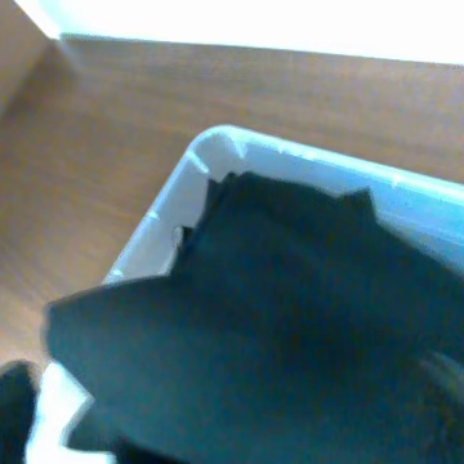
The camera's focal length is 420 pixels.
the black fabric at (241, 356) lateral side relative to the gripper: Right
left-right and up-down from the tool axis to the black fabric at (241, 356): 1.6 cm to the right, then 6.7 cm down
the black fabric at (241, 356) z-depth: 20.0 cm
